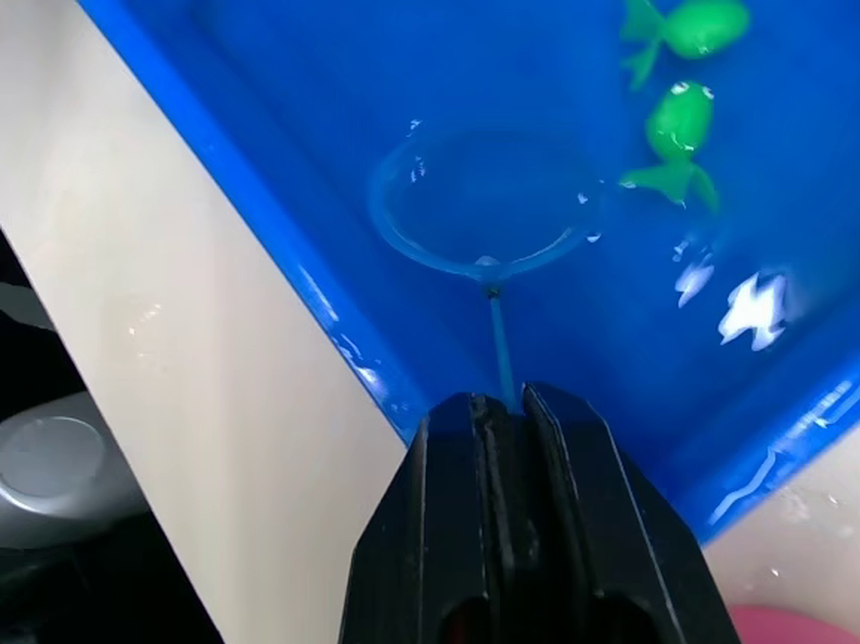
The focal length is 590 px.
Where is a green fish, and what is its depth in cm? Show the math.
Pixel: (676, 127)
Endpoints: (668, 198), (700, 85)
Size in pixels = √((700 − 668)² + (198 − 85)²) = 117 px
True size ≈ 3.7 cm
Distance = focal length × true size / size in pixels = 590 × 3.7 / 117 = 18.7 cm
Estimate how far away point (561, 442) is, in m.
0.070
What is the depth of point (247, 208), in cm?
13.3
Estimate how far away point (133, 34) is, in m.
0.153
